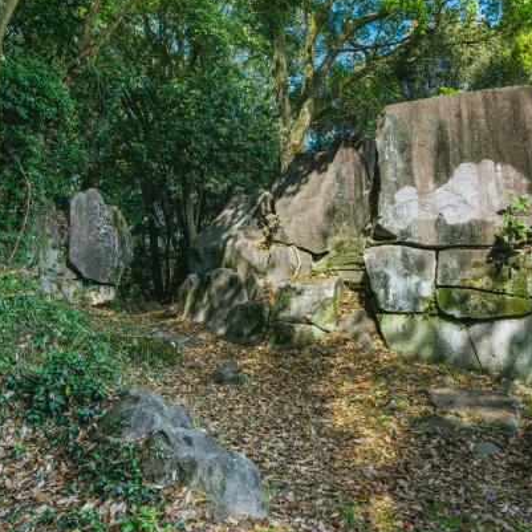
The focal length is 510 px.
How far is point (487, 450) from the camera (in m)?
5.031
